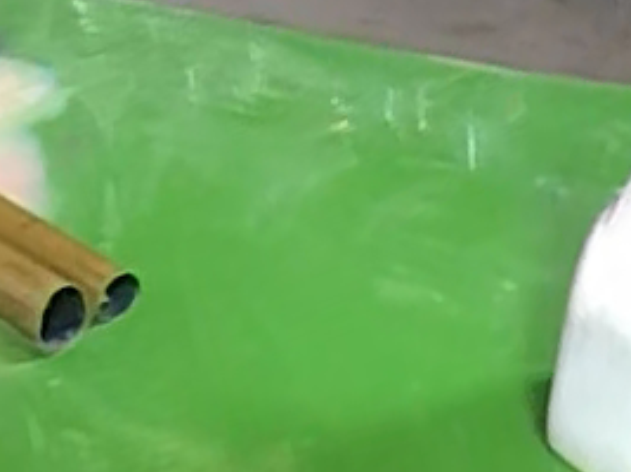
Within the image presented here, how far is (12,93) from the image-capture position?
2.631 ft

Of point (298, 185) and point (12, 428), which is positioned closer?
point (12, 428)

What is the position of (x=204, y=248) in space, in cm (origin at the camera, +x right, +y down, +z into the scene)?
(-5.4, 0.6, 67.1)

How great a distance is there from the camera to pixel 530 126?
744 mm

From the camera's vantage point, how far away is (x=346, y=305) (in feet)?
2.050

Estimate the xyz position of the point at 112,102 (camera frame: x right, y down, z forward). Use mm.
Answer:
(-117, -77, 796)

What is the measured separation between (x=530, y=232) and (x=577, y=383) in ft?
0.569

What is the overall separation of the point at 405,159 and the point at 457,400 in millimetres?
188

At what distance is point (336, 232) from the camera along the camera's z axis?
676 millimetres

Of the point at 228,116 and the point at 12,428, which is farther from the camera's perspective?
the point at 228,116

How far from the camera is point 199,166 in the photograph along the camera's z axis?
0.733 meters

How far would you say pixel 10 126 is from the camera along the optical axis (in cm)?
76.3

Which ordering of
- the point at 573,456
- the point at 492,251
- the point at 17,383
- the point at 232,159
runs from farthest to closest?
the point at 232,159
the point at 492,251
the point at 17,383
the point at 573,456

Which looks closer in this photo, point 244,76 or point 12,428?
point 12,428

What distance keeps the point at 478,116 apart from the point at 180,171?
167 millimetres

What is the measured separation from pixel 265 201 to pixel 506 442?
0.205 meters

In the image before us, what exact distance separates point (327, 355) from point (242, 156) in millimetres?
171

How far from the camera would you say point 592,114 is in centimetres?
72.9

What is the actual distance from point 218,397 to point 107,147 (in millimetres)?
235

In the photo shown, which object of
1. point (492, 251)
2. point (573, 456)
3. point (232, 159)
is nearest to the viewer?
point (573, 456)

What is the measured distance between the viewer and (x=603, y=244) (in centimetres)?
48.1

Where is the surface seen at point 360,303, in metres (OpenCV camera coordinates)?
(0.021, 0.031, 0.626)

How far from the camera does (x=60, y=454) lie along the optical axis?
21.90 inches
